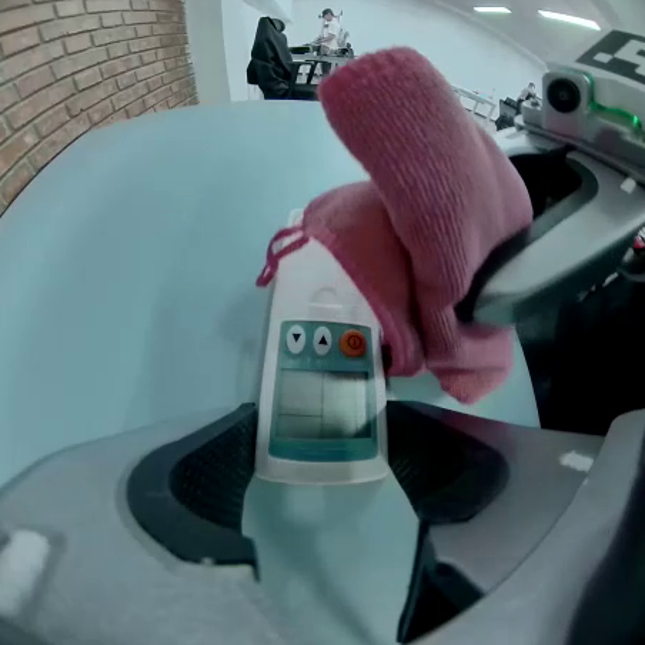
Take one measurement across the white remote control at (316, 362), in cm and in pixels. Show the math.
Real size ≈ 5.8 cm
Endpoints: (263, 362), (383, 362)
Size in pixels = 383 − 263 = 120 px
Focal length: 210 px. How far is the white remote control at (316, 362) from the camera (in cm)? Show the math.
Depth = focal length × real size ÷ size in pixels = 210 × 5.8 ÷ 120 = 10.2 cm
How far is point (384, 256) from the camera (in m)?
0.074
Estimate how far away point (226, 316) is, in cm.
12.4
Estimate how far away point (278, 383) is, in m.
0.094
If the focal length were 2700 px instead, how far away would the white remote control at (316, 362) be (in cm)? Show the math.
Depth = focal length × real size ÷ size in pixels = 2700 × 5.8 ÷ 120 = 130.5 cm
